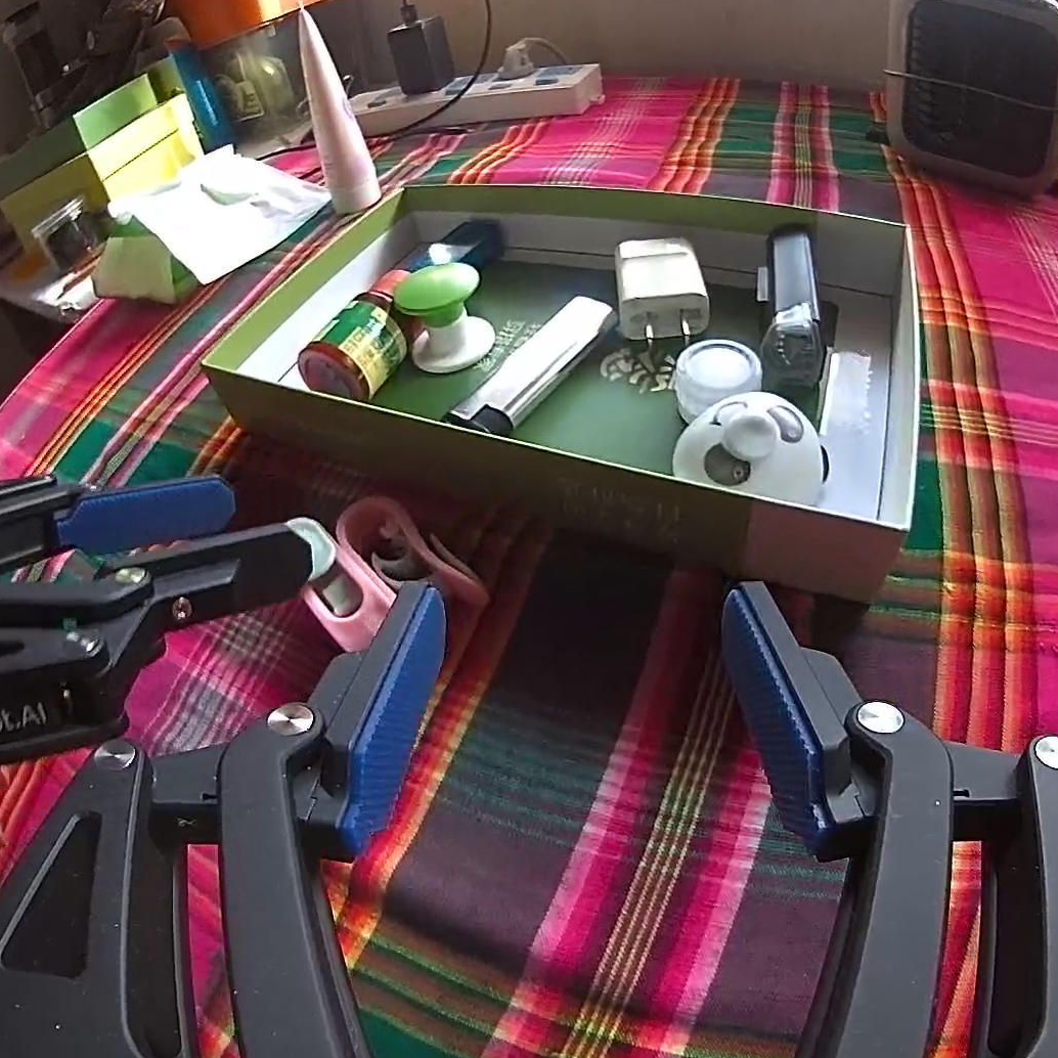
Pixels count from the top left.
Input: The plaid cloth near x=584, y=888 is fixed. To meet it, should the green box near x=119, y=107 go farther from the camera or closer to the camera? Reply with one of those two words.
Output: closer
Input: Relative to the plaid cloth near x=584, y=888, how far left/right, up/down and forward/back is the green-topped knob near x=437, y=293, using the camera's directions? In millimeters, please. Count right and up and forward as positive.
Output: (-53, 153, 109)
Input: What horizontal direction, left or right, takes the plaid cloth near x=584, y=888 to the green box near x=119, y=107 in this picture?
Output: left
